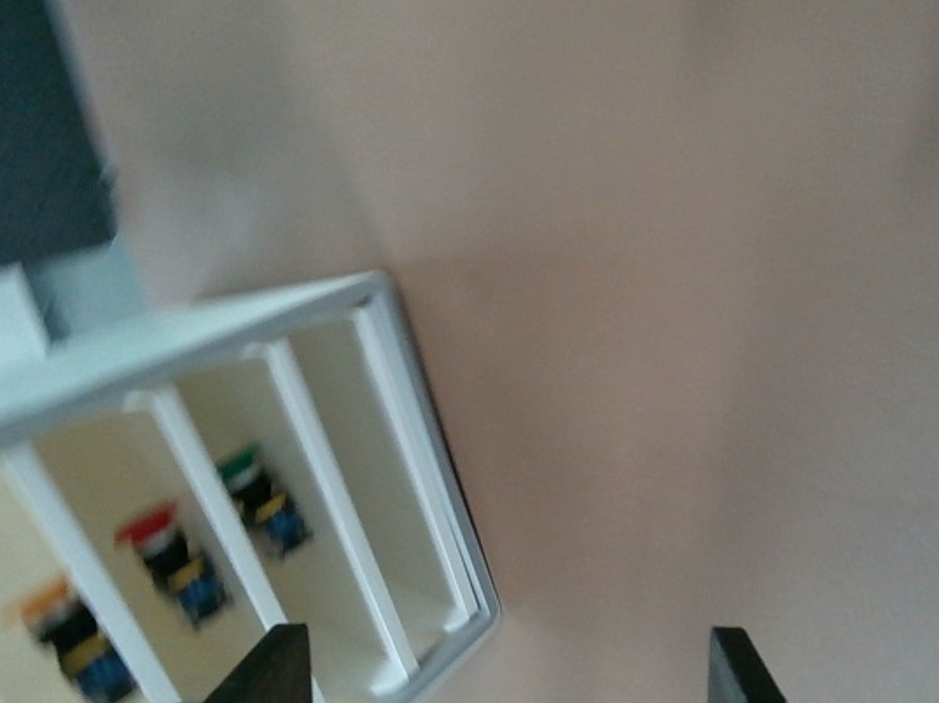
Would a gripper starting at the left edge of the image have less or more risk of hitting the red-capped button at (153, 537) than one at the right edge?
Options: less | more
more
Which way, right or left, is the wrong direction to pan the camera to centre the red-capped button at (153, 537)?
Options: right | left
right
